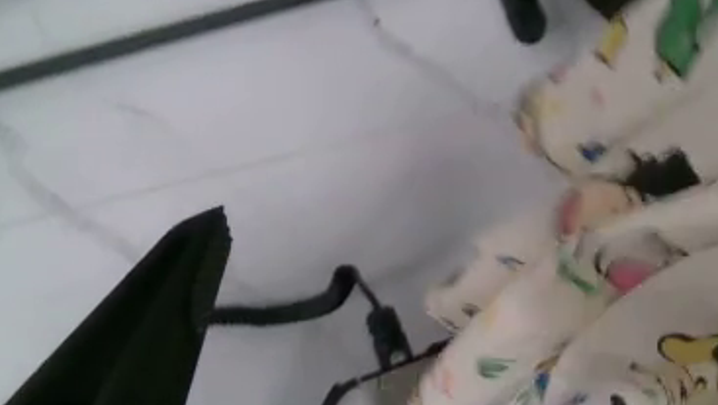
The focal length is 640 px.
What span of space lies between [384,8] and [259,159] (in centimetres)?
24.8

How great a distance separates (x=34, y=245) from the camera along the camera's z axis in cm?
71.7

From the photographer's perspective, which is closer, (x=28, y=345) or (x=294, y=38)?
(x=28, y=345)

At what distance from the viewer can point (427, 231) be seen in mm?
725

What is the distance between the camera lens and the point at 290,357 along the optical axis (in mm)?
684

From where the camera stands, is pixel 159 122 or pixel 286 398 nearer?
pixel 286 398

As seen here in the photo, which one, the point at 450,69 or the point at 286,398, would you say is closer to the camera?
the point at 286,398

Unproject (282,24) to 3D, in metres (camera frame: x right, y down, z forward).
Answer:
(-0.089, -0.215, 0.797)

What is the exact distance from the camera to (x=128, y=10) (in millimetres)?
801

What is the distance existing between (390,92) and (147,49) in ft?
0.95

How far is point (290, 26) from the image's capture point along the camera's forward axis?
79.7cm

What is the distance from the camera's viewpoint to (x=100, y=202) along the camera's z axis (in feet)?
2.40

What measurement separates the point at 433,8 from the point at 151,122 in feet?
1.20

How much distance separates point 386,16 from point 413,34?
1.61 inches

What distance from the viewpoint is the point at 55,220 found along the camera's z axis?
725 mm

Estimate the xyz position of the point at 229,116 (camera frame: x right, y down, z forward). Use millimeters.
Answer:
(-147, -98, 763)

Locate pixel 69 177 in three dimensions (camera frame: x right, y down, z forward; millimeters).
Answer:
(-319, -27, 739)

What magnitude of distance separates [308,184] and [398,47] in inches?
8.12

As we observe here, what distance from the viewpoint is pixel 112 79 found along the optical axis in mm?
774

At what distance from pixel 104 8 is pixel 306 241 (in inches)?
14.75

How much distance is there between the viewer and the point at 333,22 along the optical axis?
79.9 centimetres
